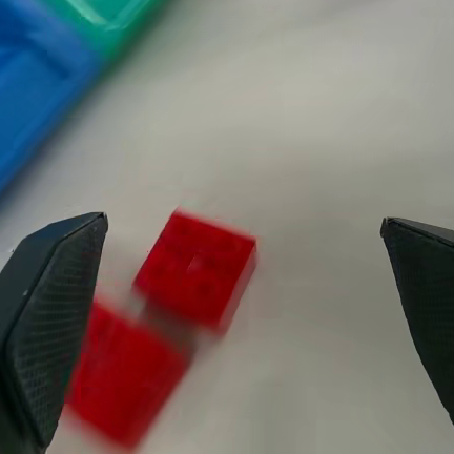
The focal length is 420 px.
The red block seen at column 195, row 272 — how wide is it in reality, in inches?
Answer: 1.4
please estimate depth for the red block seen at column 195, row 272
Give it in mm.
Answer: 145
